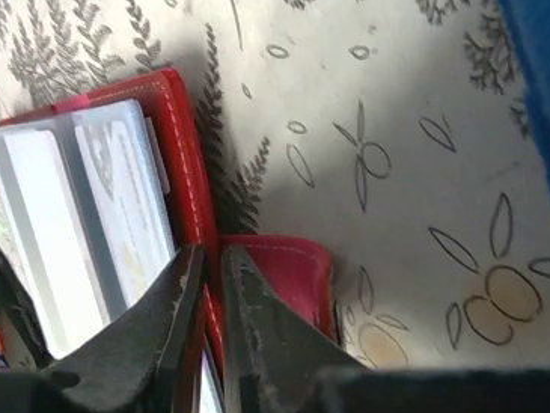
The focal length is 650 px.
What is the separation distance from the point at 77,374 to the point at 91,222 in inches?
5.12

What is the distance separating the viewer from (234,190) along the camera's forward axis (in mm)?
158

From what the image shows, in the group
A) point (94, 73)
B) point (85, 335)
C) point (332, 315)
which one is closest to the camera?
point (332, 315)

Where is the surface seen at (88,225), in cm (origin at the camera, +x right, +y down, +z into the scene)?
(-5.8, 0.6, 19.9)

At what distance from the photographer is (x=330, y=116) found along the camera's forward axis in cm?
12.3

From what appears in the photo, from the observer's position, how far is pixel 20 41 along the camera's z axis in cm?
23.4

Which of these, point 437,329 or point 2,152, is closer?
point 437,329

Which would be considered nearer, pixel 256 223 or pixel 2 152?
pixel 256 223

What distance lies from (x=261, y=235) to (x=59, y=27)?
105 mm

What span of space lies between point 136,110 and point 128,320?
69 millimetres

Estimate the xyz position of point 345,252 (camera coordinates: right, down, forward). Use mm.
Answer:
(14, 9, 134)

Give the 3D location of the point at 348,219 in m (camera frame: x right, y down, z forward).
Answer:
(0.014, 0.002, 0.130)

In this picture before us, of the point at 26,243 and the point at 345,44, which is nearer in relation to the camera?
the point at 345,44

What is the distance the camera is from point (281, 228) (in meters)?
0.15

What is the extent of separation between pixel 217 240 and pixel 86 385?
8.9cm

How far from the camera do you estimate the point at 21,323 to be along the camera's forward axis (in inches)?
14.54

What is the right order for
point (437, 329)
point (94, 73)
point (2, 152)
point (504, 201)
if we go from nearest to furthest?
1. point (504, 201)
2. point (437, 329)
3. point (94, 73)
4. point (2, 152)

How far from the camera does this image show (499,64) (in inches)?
3.69

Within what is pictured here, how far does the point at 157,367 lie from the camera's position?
8.0cm

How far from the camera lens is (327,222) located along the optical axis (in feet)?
0.44

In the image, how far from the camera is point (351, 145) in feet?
0.40

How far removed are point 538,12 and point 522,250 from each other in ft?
0.18
